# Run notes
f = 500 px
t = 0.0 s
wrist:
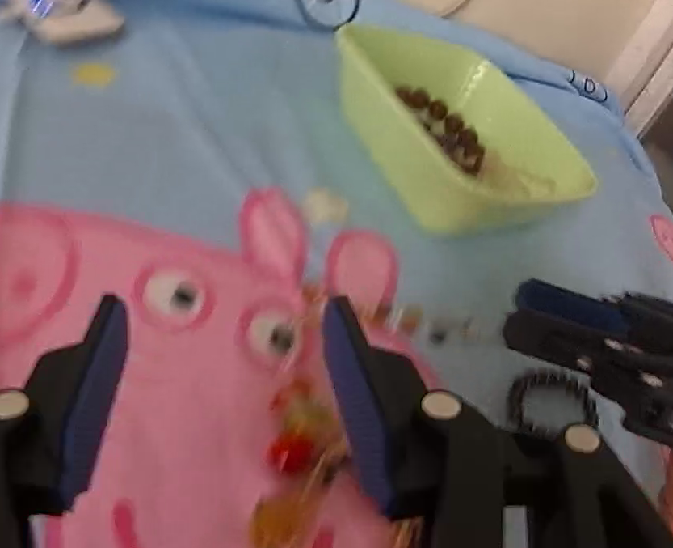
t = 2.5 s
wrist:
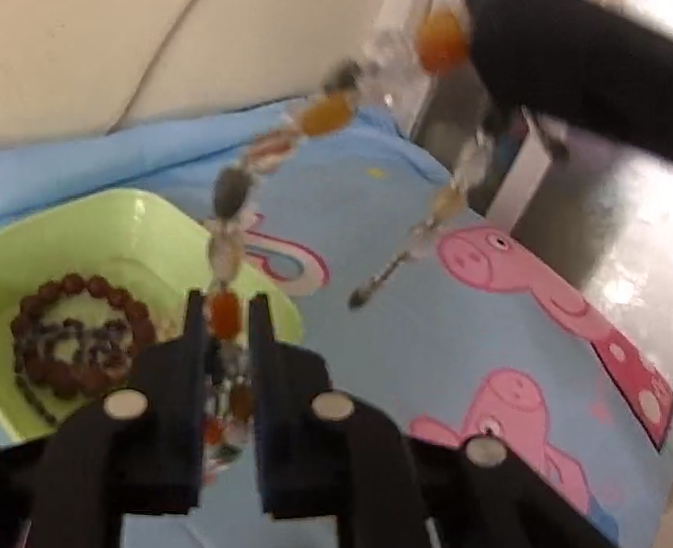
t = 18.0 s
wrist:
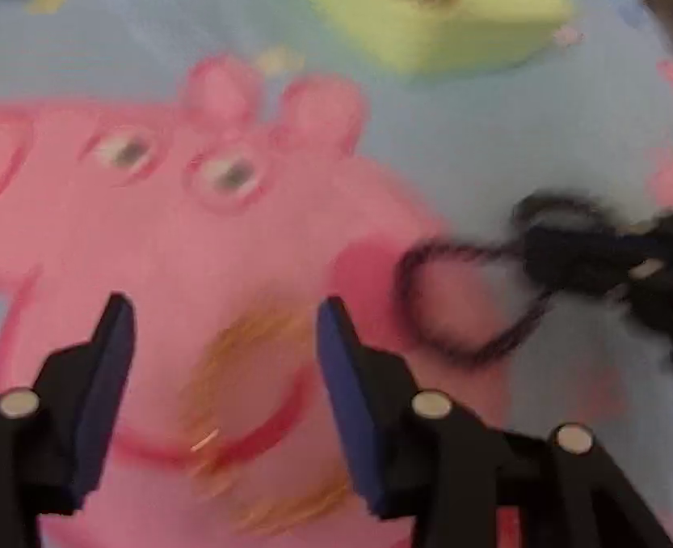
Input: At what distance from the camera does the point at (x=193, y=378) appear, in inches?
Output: 5.8 inches.
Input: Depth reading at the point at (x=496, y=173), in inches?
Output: 9.5 inches.
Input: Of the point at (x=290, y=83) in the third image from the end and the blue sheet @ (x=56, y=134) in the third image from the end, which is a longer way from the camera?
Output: The point at (x=290, y=83) in the third image from the end.
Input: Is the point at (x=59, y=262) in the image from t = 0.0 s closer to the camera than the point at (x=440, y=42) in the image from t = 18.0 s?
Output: Yes.
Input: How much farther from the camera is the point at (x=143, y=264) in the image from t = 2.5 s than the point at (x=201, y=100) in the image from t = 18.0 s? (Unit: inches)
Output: 5.0 inches.
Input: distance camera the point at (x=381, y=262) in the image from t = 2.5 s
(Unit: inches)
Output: 17.6 inches.
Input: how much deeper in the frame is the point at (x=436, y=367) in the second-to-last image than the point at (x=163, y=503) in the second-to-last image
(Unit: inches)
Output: 12.2 inches.
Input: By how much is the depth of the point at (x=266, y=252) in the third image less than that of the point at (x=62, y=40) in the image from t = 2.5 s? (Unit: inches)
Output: 5.0 inches.
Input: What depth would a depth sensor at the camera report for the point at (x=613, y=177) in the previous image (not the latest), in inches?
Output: 21.4 inches.
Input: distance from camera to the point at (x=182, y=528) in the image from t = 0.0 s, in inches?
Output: 5.9 inches.
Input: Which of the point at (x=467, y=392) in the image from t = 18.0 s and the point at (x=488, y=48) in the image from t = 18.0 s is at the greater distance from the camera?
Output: The point at (x=488, y=48) in the image from t = 18.0 s.
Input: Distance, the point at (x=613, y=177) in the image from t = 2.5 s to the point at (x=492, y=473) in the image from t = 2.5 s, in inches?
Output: 23.2 inches.
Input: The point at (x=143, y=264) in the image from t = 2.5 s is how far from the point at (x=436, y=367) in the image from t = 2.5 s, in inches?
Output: 9.2 inches.
